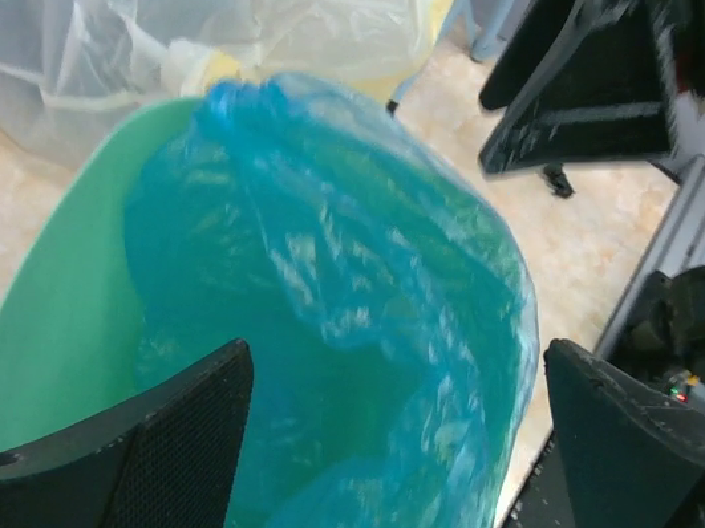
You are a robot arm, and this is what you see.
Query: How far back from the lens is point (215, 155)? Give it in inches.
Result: Roughly 10.3 inches from the viewpoint.
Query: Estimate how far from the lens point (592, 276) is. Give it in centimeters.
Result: About 61.2 centimeters from the camera.
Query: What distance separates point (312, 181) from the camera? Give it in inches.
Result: I'd say 10.3 inches.
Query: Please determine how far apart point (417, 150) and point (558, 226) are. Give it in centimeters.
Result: The distance is about 40.8 centimeters.
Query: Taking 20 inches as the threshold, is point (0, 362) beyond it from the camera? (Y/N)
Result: N
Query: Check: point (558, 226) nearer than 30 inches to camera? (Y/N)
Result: Y
